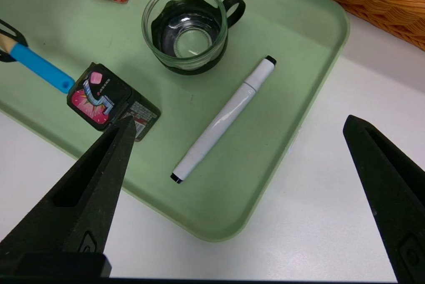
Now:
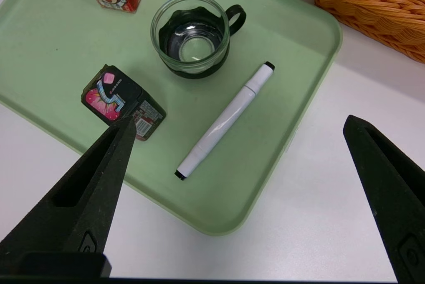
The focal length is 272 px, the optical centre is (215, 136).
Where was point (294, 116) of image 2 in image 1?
[296, 114]
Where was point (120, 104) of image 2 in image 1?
[108, 106]
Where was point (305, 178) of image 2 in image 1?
[309, 180]
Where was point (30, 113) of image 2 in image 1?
[18, 112]
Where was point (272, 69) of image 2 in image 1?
[274, 64]
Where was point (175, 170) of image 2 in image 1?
[171, 173]
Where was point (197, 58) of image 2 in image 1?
[194, 52]
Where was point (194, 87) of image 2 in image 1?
[190, 84]
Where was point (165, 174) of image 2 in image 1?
[161, 177]
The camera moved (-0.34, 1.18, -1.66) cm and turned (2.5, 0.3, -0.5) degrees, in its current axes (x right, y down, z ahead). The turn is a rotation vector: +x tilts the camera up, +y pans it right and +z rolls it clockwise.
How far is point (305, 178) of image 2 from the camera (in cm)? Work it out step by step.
In image 1: (309, 180)
Lens distortion: small
Corrected for the turn = (309, 180) rotated by (-2.5, -0.3, 0.5) degrees = (308, 193)
Parallax in y = 193 − 178 = 15 px
Pixels from centre = 193 − 136 = 57 px
Depth = (focal length × move down − pixels from centre × move ahead) ÷ parallax = (272 × 1.18 − 57 × (-1.66)) ÷ 15 = (320.96 − (-94.62)) ÷ 15 = 415.58 ÷ 15 = 27.7 cm
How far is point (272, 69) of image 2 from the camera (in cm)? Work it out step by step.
In image 1: (274, 64)
Lens distortion: small
Corrected for the turn = (274, 64) rotated by (-2.5, -0.3, 0.5) degrees = (272, 77)
Parallax in y = 77 − 69 = 8 px, too small to triangulate
Depth ≈ 28.9 cm
